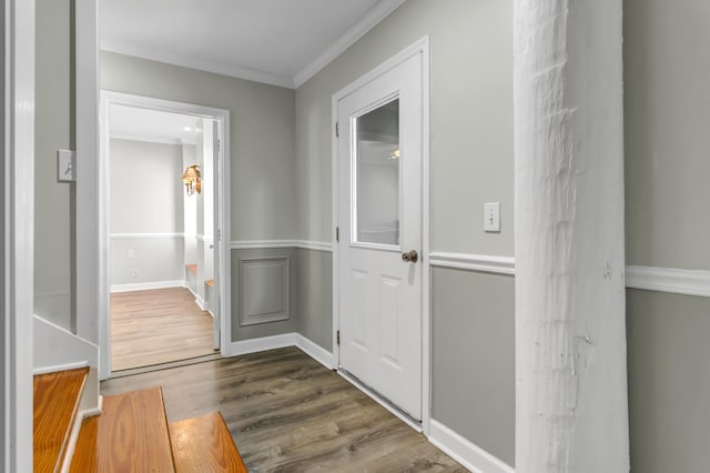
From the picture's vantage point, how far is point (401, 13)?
211cm

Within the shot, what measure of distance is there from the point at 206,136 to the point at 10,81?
13.9 ft

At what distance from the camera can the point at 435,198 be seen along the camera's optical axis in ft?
6.15

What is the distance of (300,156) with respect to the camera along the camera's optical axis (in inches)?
132

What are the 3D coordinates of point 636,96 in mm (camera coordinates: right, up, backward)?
(847, 423, -1117)

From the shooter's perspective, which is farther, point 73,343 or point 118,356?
point 118,356

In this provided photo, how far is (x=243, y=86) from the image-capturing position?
10.4ft

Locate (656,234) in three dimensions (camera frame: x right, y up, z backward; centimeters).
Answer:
(88, 0, -108)

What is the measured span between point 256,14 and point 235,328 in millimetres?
2364

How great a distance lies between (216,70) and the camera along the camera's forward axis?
120 inches

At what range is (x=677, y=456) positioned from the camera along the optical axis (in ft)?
3.42

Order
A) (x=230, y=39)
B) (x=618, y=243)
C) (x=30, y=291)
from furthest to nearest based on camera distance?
(x=230, y=39) → (x=618, y=243) → (x=30, y=291)

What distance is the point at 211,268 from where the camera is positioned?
4379mm

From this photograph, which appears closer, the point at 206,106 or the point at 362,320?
the point at 362,320

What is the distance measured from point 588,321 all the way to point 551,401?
0.25 m

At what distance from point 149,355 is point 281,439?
1764 millimetres

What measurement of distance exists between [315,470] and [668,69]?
6.44 ft

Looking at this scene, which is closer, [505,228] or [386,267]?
[505,228]

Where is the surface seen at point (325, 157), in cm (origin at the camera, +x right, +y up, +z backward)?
(-23, 63, -293)

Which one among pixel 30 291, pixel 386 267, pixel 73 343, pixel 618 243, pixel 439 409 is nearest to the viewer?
pixel 30 291

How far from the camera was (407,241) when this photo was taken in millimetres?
2055

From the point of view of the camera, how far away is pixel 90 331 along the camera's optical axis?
146cm

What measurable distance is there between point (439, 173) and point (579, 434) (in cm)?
121
